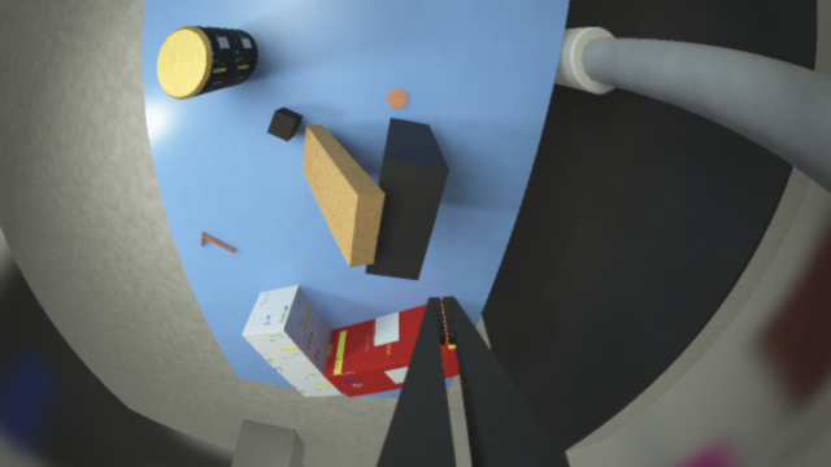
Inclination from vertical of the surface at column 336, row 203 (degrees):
27°
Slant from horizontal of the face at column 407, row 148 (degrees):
90°
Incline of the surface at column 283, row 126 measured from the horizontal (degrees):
1°
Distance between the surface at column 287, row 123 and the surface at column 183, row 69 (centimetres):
14 cm
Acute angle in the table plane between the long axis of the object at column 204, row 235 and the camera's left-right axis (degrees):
31°
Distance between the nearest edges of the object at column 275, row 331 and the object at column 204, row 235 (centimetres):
9 cm
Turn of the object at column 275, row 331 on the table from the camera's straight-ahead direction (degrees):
10°
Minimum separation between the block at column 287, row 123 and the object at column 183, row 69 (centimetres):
6 cm
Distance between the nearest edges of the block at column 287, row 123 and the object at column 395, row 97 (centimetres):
10 cm
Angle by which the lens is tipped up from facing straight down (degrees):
33°
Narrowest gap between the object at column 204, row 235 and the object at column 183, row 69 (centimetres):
24 cm
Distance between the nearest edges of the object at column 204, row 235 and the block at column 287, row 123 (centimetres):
22 cm
